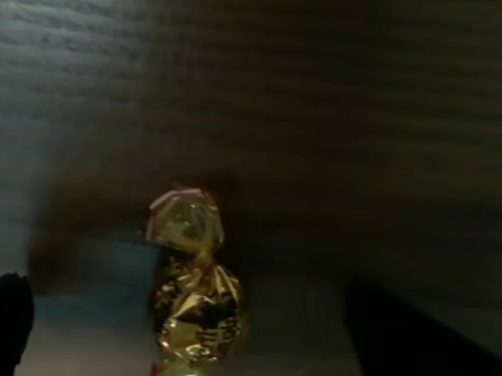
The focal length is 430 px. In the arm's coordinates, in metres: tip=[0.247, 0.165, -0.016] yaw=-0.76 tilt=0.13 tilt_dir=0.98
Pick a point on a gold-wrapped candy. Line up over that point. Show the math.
Gold-wrapped candy: at (198, 295)
Where the gripper would land: (195, 278)
Gap right in the image ~ 0.001 m
Gap up in the image ~ 0.003 m
Image right, in the arm's axes = (cos(yaw), sin(yaw)) = (cos(-0.76), sin(-0.76)) = (0.725, -0.689)
Image up, in the arm's axes = (-sin(yaw), cos(yaw)) = (0.689, 0.725)
Move = gap right * image right + gap up * image up = 0.001 * (0.725, -0.689) + 0.003 * (0.689, 0.725) = (0.003, 0.001) m
Target = tip + move = (0.247, 0.165) + (0.003, 0.001) = (0.250, 0.166) m
Length of the move = sqrt(0.003**2 + 0.001**2) = 0.003 m
Lined up before moving (within 0.02 m)? 0.003 < 0.02, so yes
